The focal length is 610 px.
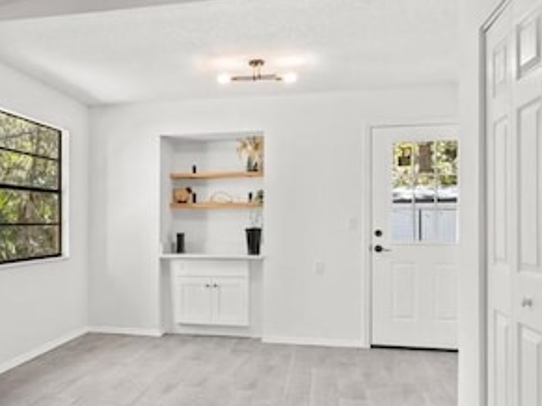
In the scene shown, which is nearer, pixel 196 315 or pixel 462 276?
pixel 462 276

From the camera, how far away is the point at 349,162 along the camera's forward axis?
237 inches

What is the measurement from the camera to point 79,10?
3567 mm

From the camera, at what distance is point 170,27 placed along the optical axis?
153 inches

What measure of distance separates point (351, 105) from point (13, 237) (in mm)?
3345

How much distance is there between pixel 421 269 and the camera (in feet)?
19.5

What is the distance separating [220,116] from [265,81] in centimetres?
105

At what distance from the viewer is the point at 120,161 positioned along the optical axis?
6286 mm

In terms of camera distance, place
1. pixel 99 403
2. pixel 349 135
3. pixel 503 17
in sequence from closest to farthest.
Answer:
1. pixel 503 17
2. pixel 99 403
3. pixel 349 135

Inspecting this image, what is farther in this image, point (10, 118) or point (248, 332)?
point (248, 332)

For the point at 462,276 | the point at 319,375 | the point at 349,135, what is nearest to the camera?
the point at 462,276

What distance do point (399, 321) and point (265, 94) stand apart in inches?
98.2

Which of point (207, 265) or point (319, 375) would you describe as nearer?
point (319, 375)

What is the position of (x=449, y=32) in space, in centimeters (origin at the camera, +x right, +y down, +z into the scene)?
(113, -111, 433)

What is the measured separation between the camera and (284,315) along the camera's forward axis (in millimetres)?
6043

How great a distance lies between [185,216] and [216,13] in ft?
10.8

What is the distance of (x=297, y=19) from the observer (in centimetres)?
386

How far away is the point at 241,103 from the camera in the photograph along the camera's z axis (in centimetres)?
617

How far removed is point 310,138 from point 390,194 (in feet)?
3.00

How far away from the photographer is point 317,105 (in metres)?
6.07

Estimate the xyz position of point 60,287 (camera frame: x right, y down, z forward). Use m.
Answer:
(-2.02, 0.81, 5.56)

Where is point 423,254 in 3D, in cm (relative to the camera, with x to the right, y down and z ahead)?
(136, 48, 594)

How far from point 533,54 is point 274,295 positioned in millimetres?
4085
